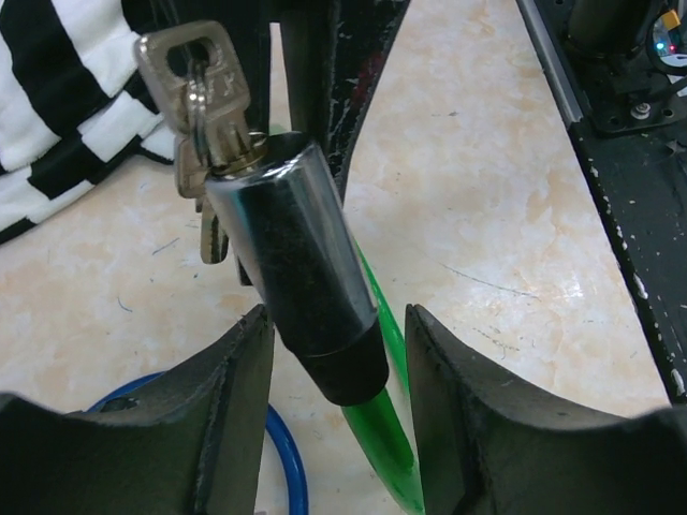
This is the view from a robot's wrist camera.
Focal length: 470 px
Comparing distances from the fingertips to the cylinder near (276, 203) and to the striped cloth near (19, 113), the shorter one belongs to the cylinder.
